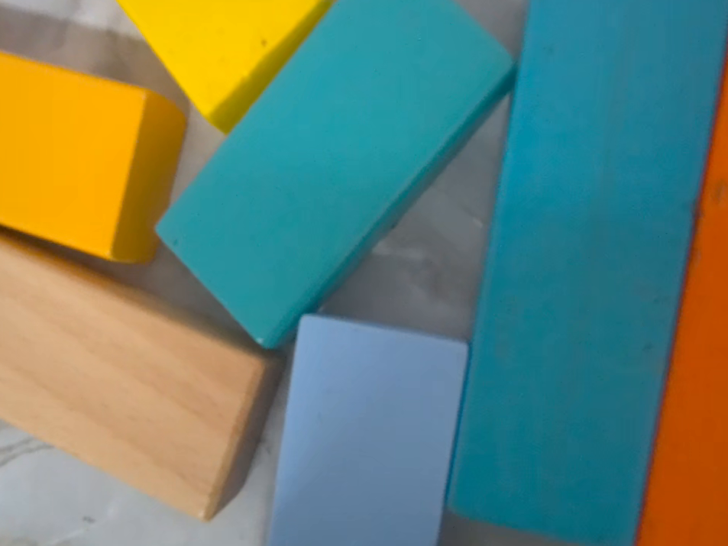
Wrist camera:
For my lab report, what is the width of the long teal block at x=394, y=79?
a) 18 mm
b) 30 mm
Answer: b)
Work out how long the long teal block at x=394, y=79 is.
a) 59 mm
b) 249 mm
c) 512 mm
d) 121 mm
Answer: a)
